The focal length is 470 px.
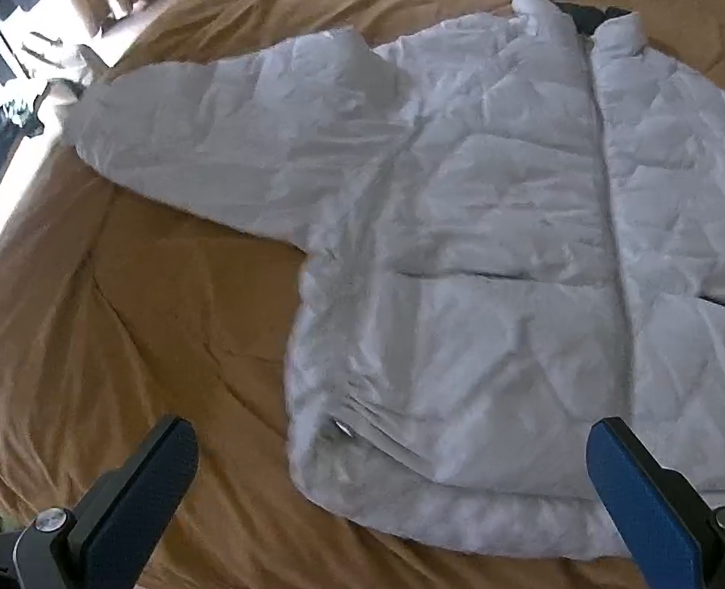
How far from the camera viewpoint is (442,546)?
1.138ft

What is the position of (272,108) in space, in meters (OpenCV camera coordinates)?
(-0.117, -0.232, 0.545)

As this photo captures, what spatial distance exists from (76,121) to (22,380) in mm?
363

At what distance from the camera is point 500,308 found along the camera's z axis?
0.415 m

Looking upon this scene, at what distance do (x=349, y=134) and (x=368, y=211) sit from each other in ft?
0.343

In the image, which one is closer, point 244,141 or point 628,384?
point 628,384

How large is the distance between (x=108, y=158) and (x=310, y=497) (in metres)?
0.475

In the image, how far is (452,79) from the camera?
55.7 centimetres

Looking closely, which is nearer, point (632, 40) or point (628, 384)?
point (628, 384)

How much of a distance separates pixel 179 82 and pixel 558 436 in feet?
2.116

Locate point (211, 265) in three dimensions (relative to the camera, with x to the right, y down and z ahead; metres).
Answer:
(-0.164, -0.031, 0.485)

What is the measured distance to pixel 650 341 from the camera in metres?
0.399

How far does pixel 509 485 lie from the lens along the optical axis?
0.350 m

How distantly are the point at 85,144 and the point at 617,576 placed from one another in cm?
79.8

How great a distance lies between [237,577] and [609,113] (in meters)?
0.700

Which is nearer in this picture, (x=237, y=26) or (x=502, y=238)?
(x=502, y=238)

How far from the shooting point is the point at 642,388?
14.94 inches

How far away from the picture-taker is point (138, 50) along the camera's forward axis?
63.6cm

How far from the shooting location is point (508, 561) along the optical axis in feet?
1.132

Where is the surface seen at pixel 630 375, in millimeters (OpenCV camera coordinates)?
(256, 80, 390)

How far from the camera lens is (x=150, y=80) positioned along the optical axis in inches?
22.81
